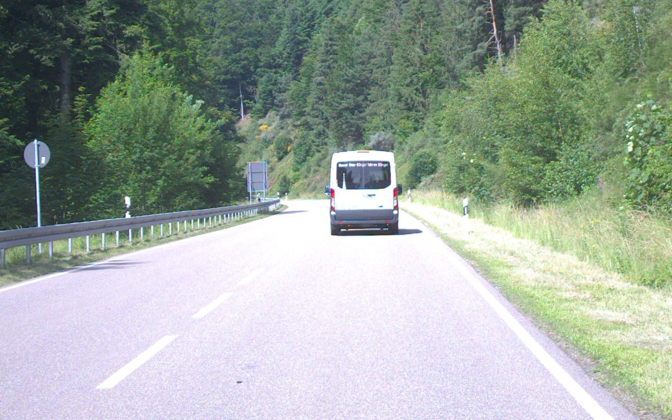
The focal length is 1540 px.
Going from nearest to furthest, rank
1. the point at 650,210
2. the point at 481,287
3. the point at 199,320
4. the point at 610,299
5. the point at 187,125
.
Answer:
the point at 199,320 → the point at 610,299 → the point at 481,287 → the point at 650,210 → the point at 187,125

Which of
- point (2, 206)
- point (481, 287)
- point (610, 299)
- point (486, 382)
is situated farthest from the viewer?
point (2, 206)

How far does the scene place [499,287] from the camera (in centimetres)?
2247

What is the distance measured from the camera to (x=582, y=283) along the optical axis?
75.2 ft

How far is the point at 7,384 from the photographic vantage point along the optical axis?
12.0 meters

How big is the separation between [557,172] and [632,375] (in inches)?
1458

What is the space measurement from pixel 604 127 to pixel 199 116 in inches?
1223

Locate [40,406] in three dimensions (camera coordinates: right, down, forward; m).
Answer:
(-2.04, 1.35, 10.70)

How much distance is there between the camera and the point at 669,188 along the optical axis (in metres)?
28.9

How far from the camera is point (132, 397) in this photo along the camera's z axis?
1117cm

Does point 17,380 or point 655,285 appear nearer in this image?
point 17,380

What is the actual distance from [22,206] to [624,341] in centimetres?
3555

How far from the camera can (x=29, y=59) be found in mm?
77118

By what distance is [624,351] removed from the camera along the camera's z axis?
1393 cm

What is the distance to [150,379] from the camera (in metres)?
12.1

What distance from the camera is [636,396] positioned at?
443 inches

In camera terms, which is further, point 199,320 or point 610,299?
point 610,299

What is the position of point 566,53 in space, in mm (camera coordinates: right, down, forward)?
(8024, -5416, 53543)

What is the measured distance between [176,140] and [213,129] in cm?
593

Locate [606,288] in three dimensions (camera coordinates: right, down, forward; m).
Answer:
(3.79, 1.09, 21.57)

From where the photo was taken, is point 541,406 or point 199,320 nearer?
point 541,406

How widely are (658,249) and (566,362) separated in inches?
542

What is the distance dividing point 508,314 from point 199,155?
59.1 m
